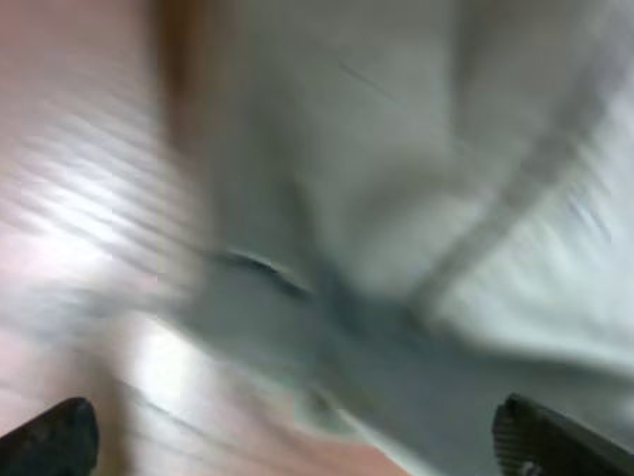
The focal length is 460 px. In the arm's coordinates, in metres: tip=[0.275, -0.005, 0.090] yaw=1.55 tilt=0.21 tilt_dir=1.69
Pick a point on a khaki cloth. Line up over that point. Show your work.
Khaki cloth: pixel (450, 213)
Spot straight below the gripper: (243, 236)
Offset right in the picture ≈ 0.089 m
Offset up in the picture ≈ 0.005 m
Picture right, in the arm's axes = (cos(yaw), sin(yaw)) = (cos(1.55), sin(1.55)) = (0.021, 1.000)
Picture up, in the arm's axes = (-sin(yaw), cos(yaw)) = (-1.000, 0.021)
Move = offset right * picture right + offset up * picture up = 0.089 * (0.021, 1.000) + 0.005 * (-1.000, 0.021) = (-0.003, 0.089) m
Target = tip + move = (0.275, -0.005) + (-0.003, 0.089) = (0.272, 0.084) m
Length of the move = sqrt((-0.003)^2 + 0.089^2) = 0.089 m
Lined up before moving (within 0.02 m)? 0.089 >= 0.02, so no
